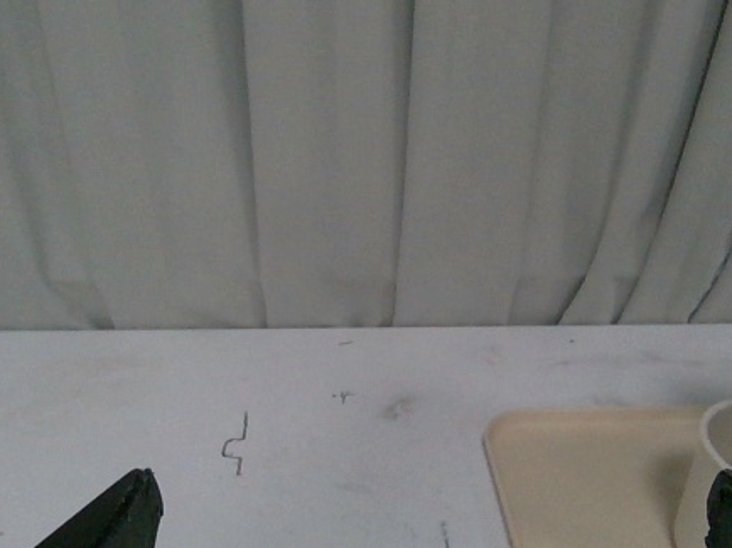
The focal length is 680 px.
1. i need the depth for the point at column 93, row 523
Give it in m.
0.081 m
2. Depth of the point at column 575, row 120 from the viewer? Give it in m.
0.535 m
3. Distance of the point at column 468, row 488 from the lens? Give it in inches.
17.7 in
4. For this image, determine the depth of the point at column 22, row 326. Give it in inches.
24.5 in
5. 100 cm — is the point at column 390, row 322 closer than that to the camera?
Yes
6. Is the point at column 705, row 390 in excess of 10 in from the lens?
Yes
